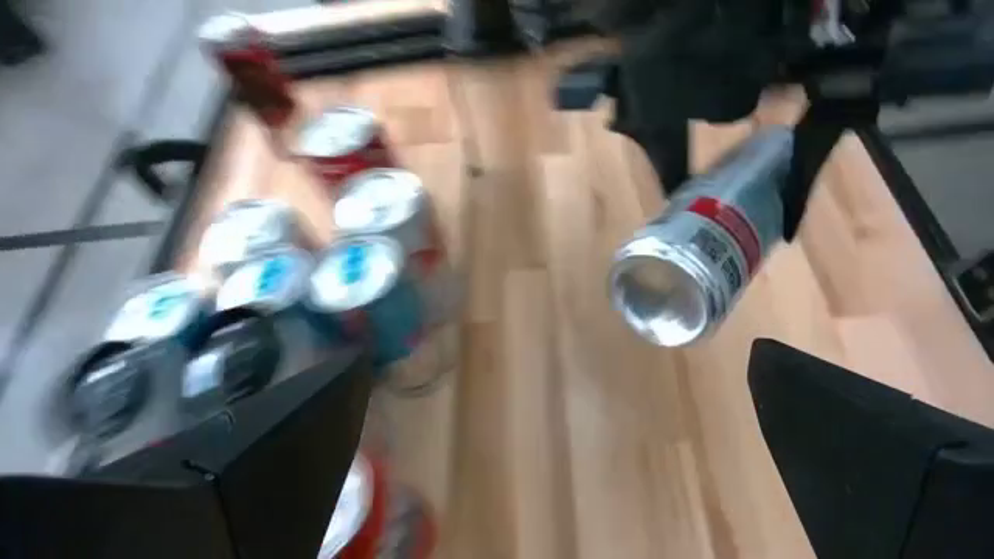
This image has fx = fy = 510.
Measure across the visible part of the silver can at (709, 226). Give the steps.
Physical size ≈ 5.3 cm
Opposite edges: (676, 193), (755, 272)
Apparent size = √((755 - 676)² + (272 - 193)²) = 112 px
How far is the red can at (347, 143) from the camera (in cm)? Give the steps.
Physical size ≈ 5.8 cm
Opposite edges: (311, 165), (381, 124)
Apparent size = √((381 - 311)² + (165 - 124)²) = 81 px
Depth = focal length · physical size / apparent size = 510 · 5.8 / 81 = 36.5 cm
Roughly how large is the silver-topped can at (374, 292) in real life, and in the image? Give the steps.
Physical size ≈ 7.6 cm
Opposite edges: (325, 252), (423, 331)
Apparent size = √((423 - 325)² + (331 - 252)²) = 126 px
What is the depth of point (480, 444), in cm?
39.3
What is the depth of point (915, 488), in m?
0.065
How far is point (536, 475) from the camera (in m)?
0.374
